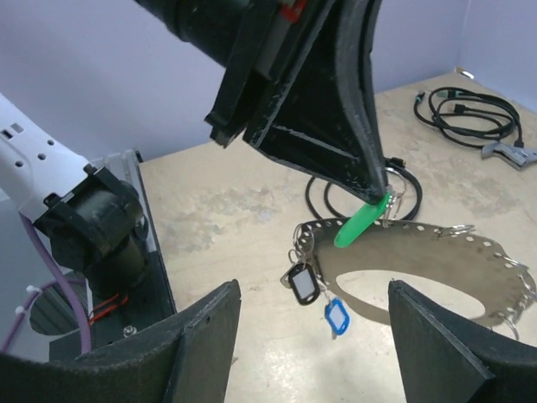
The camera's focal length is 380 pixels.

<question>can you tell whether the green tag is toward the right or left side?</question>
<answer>right</answer>
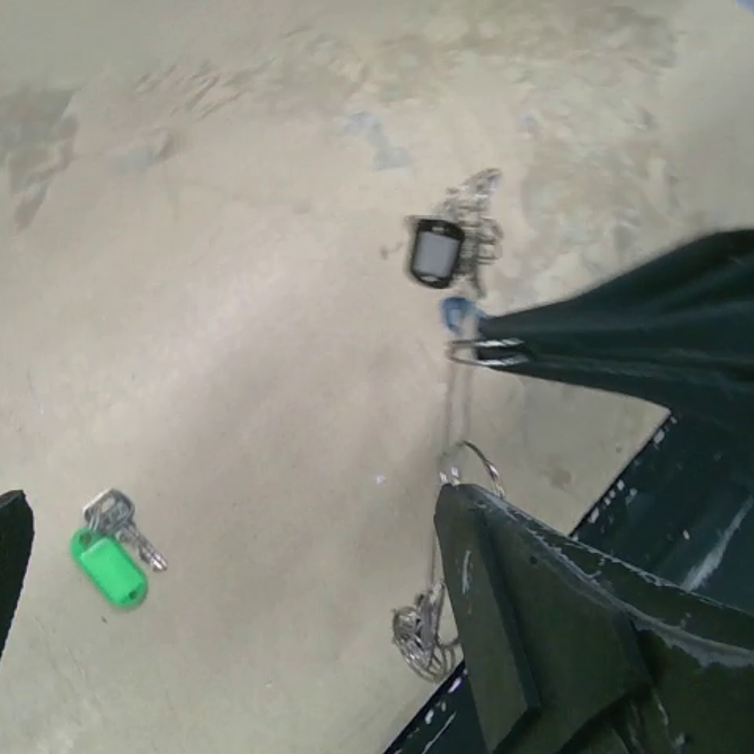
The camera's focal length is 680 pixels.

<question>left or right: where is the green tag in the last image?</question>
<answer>left</answer>
